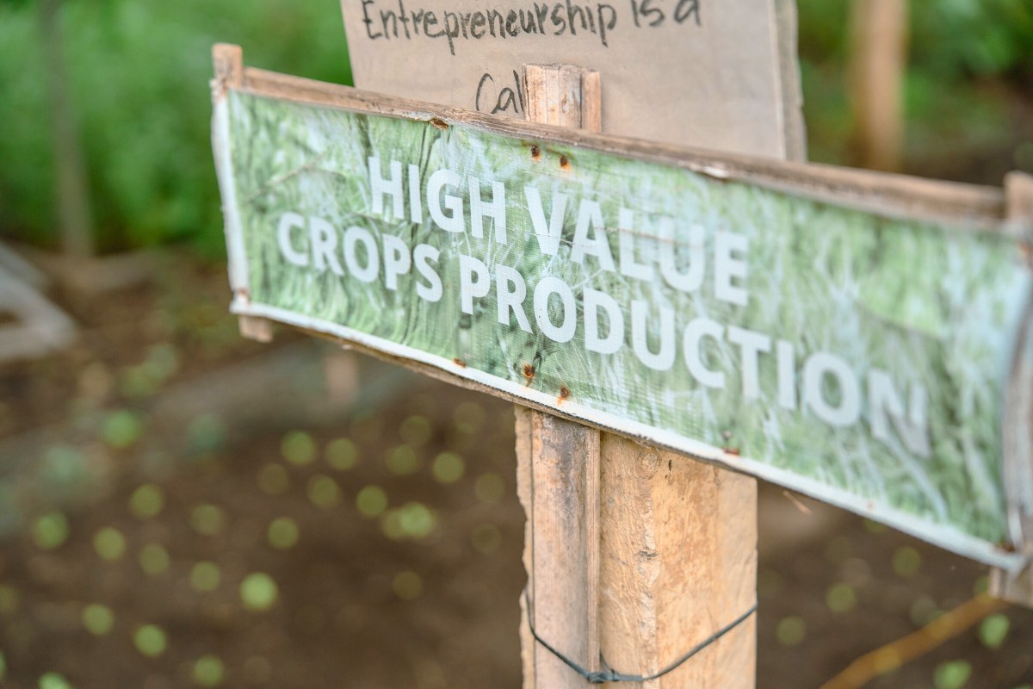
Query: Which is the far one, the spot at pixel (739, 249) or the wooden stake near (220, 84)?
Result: The wooden stake near (220, 84)
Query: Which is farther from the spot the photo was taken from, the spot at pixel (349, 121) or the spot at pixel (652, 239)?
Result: The spot at pixel (349, 121)
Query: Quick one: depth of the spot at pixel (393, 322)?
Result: 104.2 centimeters
